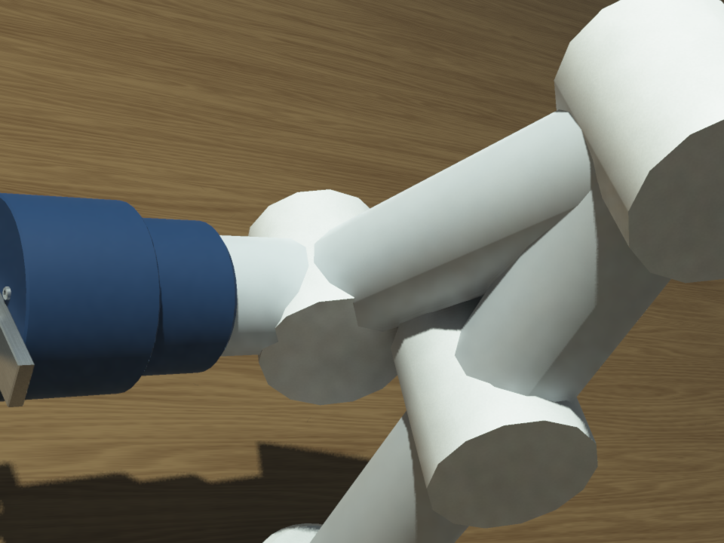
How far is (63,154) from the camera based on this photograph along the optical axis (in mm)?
761

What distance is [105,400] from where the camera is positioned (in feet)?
1.99

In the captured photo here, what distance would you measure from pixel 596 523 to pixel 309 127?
45.1 cm

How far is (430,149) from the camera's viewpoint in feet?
3.41

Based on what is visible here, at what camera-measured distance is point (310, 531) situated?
1.832ft

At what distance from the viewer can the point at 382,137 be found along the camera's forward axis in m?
1.01

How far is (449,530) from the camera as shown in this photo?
0.46 m

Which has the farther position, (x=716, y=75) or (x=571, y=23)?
(x=571, y=23)

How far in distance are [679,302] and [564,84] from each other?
722mm

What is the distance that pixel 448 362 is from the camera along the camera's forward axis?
1.383 ft

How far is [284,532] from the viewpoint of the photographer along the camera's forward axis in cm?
55.1

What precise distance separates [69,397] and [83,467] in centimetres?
5.0

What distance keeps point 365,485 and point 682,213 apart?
212 millimetres

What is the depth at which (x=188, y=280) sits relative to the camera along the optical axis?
415 millimetres

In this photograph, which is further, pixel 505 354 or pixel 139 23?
pixel 139 23

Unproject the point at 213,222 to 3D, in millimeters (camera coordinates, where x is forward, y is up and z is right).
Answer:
(784, 38, -115)

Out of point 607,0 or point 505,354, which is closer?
point 505,354

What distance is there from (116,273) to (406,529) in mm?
177

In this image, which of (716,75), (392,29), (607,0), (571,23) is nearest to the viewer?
(716,75)

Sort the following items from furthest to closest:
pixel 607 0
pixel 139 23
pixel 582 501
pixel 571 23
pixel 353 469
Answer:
pixel 607 0 → pixel 571 23 → pixel 139 23 → pixel 582 501 → pixel 353 469

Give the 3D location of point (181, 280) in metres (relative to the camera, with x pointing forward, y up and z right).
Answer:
(0.413, -0.004, -0.074)

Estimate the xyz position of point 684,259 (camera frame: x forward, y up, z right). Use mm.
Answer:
(343, 4, 110)

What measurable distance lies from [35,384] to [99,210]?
0.239 feet
